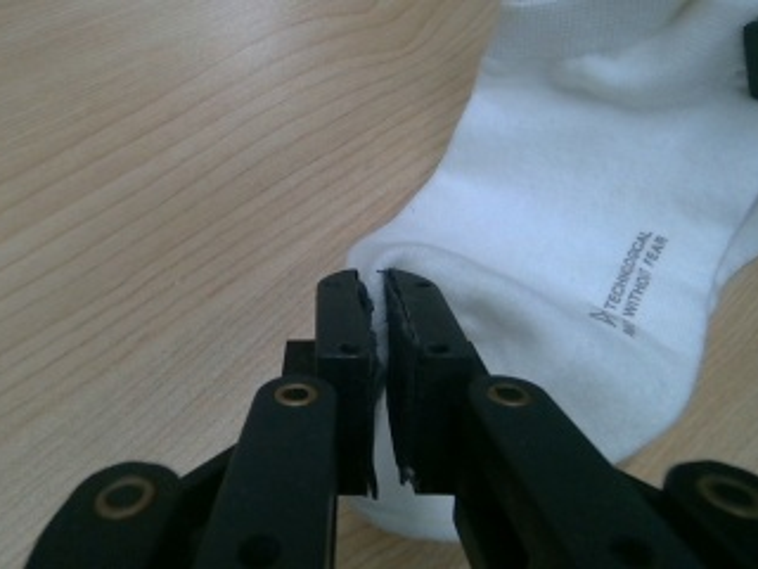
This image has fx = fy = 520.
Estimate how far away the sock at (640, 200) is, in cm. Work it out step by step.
Real size ≈ 9.2 cm
Edge pixels: (472, 97), (741, 262)
Size in the image = √((741 − 472)² + (262 − 97)²) = 316 px
Depth = focal length × real size ÷ size in the image = 520 × 9.2 ÷ 316 = 15.1 cm
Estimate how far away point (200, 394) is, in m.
0.132
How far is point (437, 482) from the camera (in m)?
0.080
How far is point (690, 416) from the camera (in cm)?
12.4
